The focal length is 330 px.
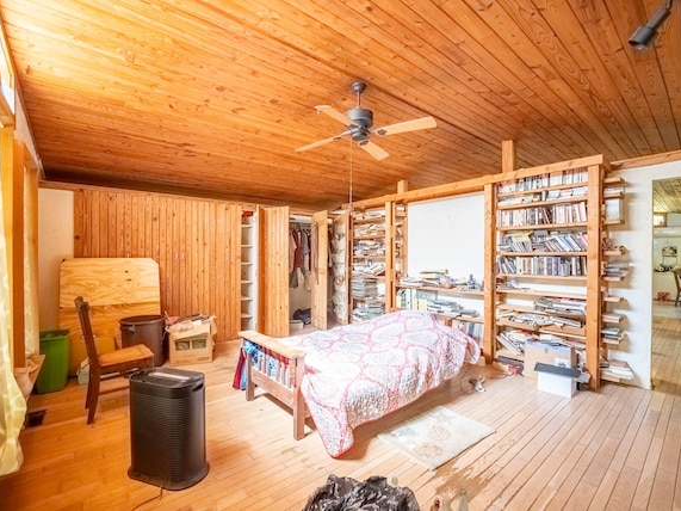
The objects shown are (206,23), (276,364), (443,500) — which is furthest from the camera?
(276,364)

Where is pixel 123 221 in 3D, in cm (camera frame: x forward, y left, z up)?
(424, 277, 43)

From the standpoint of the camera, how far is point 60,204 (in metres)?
3.85

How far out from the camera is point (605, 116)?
3.30 m

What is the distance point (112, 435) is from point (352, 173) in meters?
4.29

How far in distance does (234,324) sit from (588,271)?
4.58m

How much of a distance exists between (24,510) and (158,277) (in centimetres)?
288

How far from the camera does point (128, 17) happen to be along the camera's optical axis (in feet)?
7.13

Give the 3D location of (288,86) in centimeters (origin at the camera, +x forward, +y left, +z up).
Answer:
(295, 47, 150)

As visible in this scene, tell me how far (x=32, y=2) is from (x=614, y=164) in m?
4.99

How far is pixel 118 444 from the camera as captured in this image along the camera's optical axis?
235cm

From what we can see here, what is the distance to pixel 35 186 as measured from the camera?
3.17 metres

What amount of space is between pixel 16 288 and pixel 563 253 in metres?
4.75

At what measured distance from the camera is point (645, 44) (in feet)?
6.00

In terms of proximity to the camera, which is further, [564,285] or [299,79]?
[564,285]

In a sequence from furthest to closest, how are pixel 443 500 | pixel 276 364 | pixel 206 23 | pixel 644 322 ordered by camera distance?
pixel 644 322, pixel 276 364, pixel 206 23, pixel 443 500

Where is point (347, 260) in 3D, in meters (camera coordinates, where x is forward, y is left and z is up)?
(5.71, -0.13, -0.09)

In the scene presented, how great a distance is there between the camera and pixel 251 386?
9.98 ft

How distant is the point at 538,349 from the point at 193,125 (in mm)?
4336

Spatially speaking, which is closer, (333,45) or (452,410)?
(333,45)

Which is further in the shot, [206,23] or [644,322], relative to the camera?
[644,322]

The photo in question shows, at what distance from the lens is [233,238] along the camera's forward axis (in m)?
5.07

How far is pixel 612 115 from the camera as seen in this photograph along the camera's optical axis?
10.7 feet
